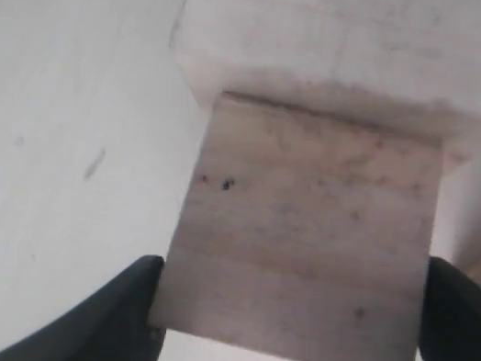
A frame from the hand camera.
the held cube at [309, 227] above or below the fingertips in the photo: above
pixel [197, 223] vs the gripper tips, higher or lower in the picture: higher
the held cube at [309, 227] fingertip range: 0.023 metres
